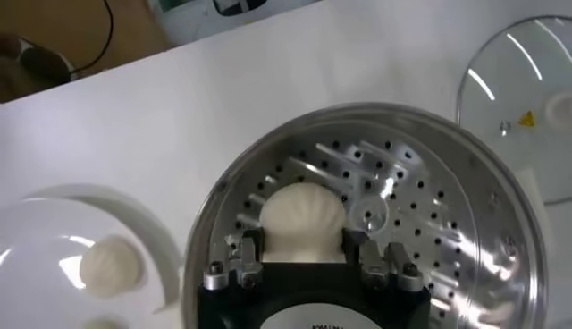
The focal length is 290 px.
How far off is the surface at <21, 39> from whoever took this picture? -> Relative to the camera, the surface at <21, 39> sits at a depth of 110.6 cm.
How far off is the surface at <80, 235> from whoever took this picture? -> Relative to the camera, the surface at <80, 235> sits at a depth of 42.0 cm.
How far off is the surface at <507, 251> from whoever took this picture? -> Relative to the camera, the surface at <507, 251> sits at a depth of 27.2 cm.
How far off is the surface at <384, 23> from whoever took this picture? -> Relative to the camera, the surface at <384, 23> sits at a depth of 44.6 cm.
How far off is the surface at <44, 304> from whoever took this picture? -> Relative to the camera, the surface at <44, 304> sits at a depth of 42.8 cm.
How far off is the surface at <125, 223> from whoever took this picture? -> Relative to the camera, the surface at <125, 223> sits at a depth of 43.3 cm.
